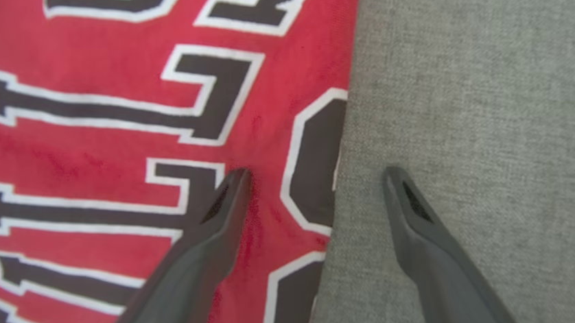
Query: What is the distance between the camera and the spot at pixel (x=567, y=264), in cm?
Result: Around 8.3 centimeters.
Query: Distance of the spot at pixel (x=473, y=4) from the lens, in cm?
Result: About 9.7 centimeters.
Query: In three-dimensional space, how far apart are the spot at pixel (x=567, y=264) and the spot at pixel (x=370, y=162), in cm?
Result: roughly 6.2 centimeters
Query: Depth of the spot at pixel (x=357, y=166) from the viewer, in cm?
Result: I'd say 10.2 centimeters.
Query: How far is the spot at pixel (x=378, y=0) from me, looking through this camera, in cm?
Result: Approximately 10.5 centimeters.
Query: Say the depth of the spot at pixel (x=370, y=162). In cm, please.
Result: Somewhere near 10.1 centimeters.
